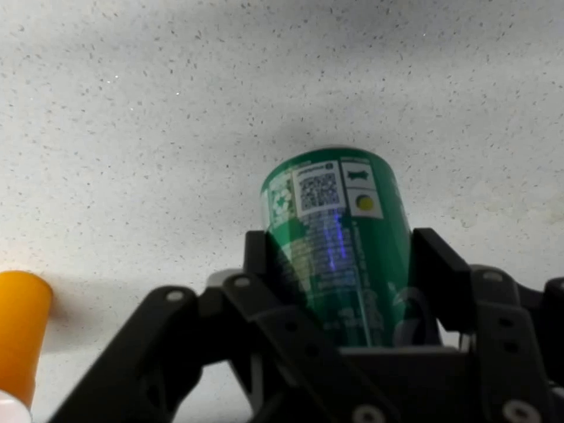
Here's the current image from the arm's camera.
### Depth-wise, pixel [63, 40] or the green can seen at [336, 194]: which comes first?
The green can seen at [336, 194]

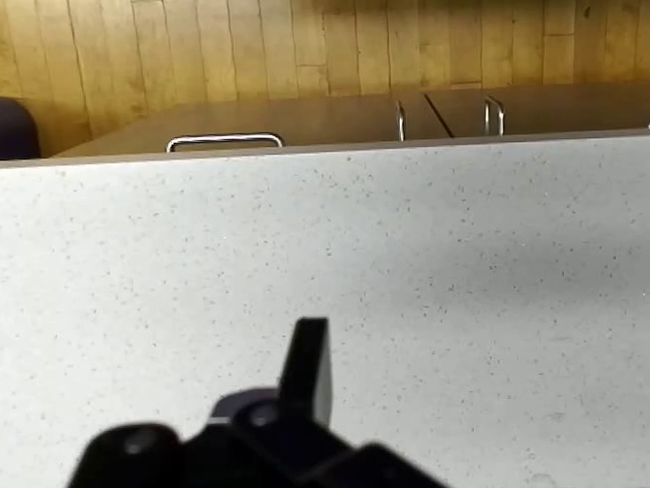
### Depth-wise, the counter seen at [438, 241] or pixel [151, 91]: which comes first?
The counter seen at [438, 241]

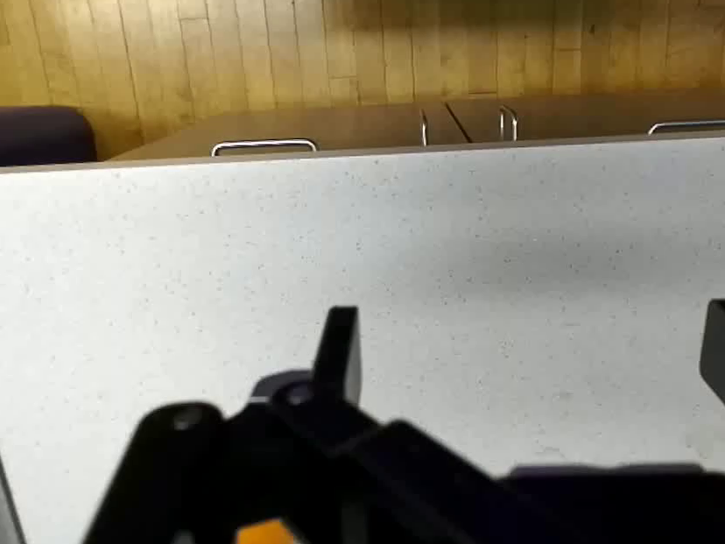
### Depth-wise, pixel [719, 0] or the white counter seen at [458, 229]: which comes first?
The white counter seen at [458, 229]

